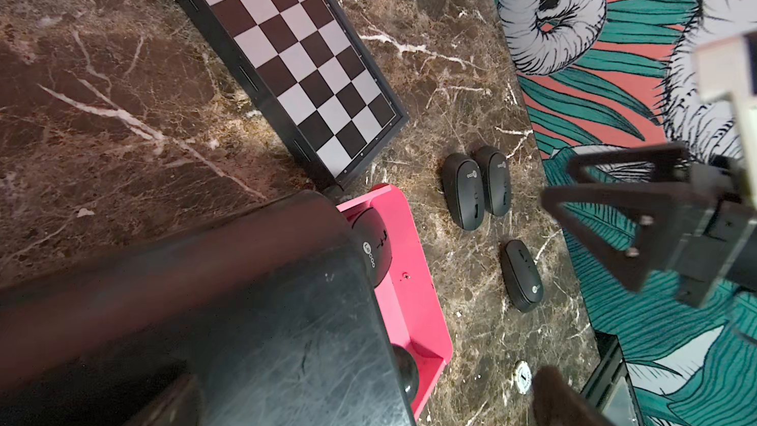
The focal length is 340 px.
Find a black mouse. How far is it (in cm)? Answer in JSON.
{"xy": [461, 171], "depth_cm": 43.5}
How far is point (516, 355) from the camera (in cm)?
48.4
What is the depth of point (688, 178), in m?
0.197
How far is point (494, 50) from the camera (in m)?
0.586
